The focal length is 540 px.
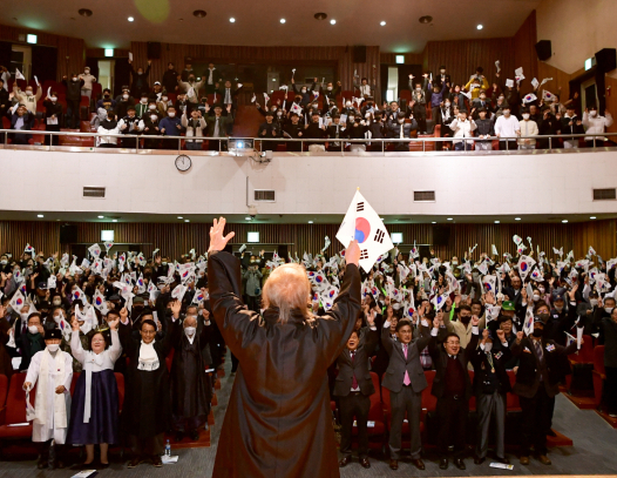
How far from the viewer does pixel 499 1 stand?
53.0 ft

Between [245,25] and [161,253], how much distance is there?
7805 millimetres

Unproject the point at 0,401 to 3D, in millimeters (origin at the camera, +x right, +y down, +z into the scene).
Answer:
(-3533, 1857, 6078)

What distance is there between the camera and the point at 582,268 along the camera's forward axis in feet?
39.0

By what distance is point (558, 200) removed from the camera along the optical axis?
12.1 metres

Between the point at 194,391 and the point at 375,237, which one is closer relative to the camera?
the point at 375,237

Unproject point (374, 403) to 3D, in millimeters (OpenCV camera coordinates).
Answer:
(787, 1964, 6568)

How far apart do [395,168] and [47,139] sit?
26.6 feet

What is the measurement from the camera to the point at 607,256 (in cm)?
1427

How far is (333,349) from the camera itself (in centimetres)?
216

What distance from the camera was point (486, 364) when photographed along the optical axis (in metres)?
6.12

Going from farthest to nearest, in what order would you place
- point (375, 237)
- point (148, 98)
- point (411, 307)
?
point (148, 98) > point (411, 307) > point (375, 237)

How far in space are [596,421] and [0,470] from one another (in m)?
7.38

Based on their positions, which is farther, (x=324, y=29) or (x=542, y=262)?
(x=324, y=29)

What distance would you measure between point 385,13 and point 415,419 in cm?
1388

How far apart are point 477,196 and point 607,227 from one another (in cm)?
436

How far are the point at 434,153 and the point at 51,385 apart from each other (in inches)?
372

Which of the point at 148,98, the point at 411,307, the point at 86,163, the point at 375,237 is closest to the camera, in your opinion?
the point at 375,237

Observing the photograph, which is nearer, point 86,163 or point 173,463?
point 173,463

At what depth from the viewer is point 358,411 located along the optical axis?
5987mm

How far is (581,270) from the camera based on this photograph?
11.9 m

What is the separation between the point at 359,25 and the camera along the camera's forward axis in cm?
1735

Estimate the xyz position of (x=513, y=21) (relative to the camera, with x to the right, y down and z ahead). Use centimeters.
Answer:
(649, -690, 1745)
